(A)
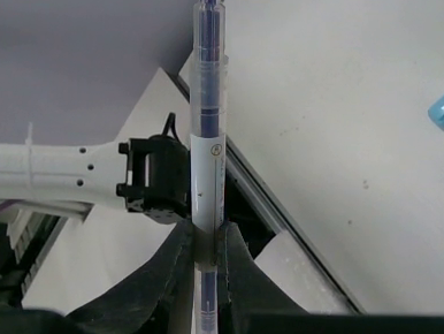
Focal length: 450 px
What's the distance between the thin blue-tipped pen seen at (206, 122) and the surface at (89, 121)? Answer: Best guess: 68.9 centimetres.
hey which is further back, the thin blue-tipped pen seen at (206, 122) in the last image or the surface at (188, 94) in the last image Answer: The surface at (188, 94) in the last image is the more distant one.
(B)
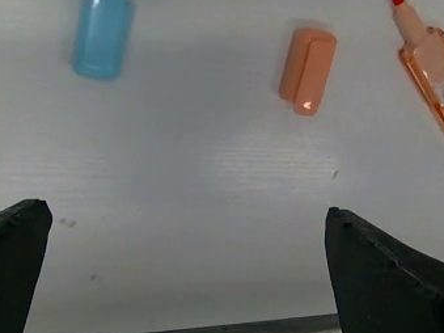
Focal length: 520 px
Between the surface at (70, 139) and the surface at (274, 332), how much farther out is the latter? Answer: 8.8 centimetres more distance.
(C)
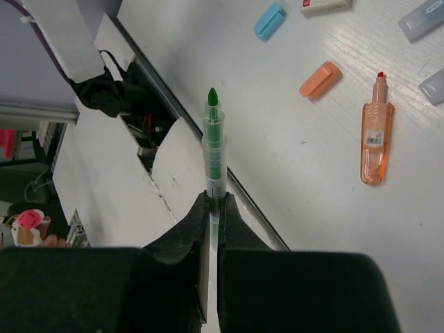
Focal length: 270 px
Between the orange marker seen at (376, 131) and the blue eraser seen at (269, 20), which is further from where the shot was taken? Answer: The blue eraser is farther.
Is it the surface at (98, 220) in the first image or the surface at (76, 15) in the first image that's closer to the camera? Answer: Closer: the surface at (76, 15) in the first image
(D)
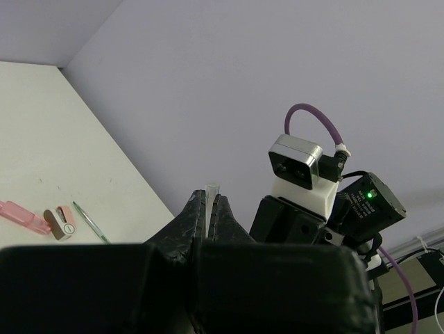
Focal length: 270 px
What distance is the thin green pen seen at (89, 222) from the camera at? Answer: Maybe 57.1 centimetres.
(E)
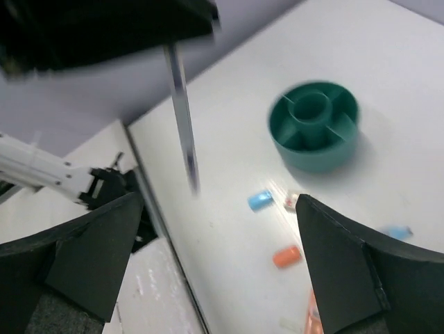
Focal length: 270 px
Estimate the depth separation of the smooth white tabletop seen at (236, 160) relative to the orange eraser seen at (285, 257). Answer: Close to 13.5 centimetres.
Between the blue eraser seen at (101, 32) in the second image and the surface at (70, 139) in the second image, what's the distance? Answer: It comes to 6.3 centimetres.
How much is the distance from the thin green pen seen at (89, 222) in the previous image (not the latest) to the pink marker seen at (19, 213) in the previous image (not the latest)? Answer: Estimated: 13.5 centimetres.
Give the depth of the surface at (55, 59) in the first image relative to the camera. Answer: Estimated at 68.4 centimetres.
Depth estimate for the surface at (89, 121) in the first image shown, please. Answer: Depth: 77.2 centimetres.
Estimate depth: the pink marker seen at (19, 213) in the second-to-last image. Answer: It's 45.9 centimetres away.
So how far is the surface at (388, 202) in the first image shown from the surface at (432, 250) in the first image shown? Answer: Around 6.0 centimetres, point to point.
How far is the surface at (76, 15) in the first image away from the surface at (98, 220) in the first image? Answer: Around 34.7 centimetres, point to point.
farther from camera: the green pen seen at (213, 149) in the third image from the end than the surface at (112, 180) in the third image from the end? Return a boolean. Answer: False
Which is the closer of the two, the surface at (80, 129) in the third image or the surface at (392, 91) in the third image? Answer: Closer: the surface at (392, 91) in the third image
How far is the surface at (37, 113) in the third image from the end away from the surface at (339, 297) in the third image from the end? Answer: Straight line: 88.6 centimetres.
